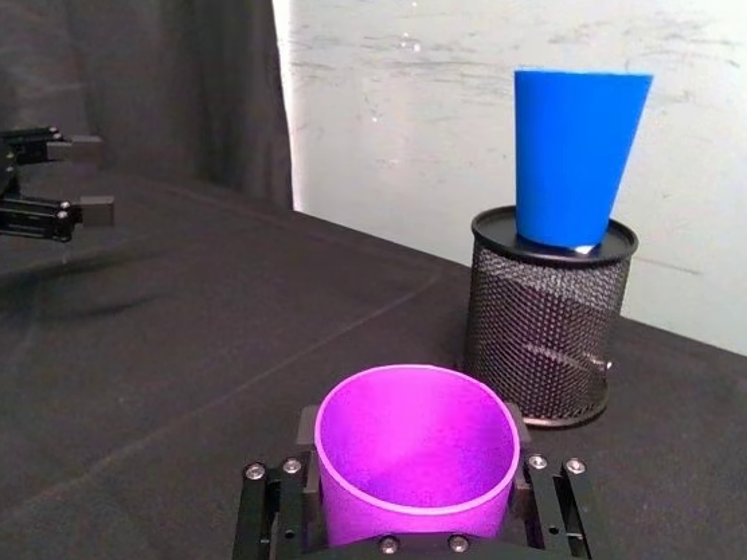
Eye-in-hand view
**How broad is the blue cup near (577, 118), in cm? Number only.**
5.0

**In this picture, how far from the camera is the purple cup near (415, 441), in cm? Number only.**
16.7

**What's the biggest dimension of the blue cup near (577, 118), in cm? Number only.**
8.3

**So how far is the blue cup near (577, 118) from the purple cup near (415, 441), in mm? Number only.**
157

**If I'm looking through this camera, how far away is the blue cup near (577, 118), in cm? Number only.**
23.4

